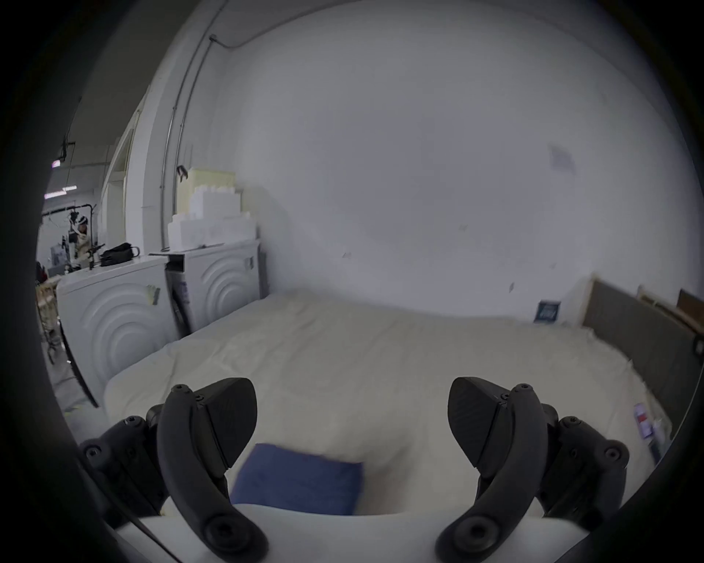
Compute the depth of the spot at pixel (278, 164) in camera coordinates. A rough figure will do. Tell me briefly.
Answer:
The distance from the camera to the spot at pixel (278, 164) is 1.22 meters.
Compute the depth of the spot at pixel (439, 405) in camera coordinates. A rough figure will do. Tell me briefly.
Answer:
The distance from the camera to the spot at pixel (439, 405) is 0.45 meters.
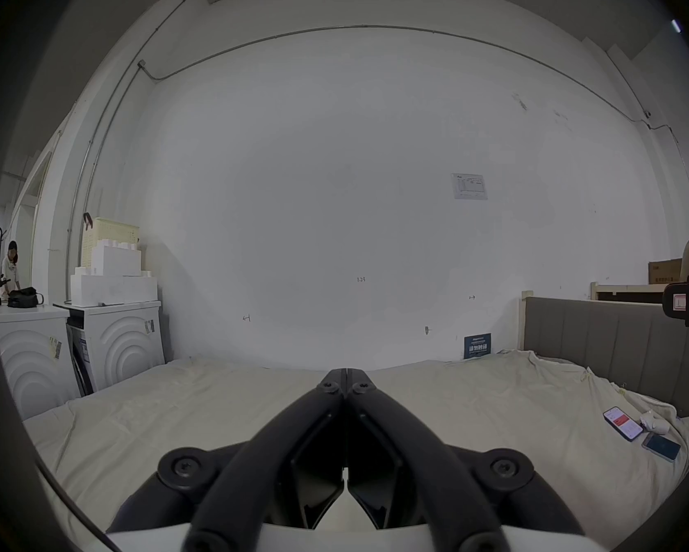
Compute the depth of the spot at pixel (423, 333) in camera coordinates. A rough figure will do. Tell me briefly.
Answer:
The distance from the camera to the spot at pixel (423, 333) is 1.16 meters.
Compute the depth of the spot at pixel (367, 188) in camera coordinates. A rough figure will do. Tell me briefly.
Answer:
The distance from the camera to the spot at pixel (367, 188) is 1.20 meters.
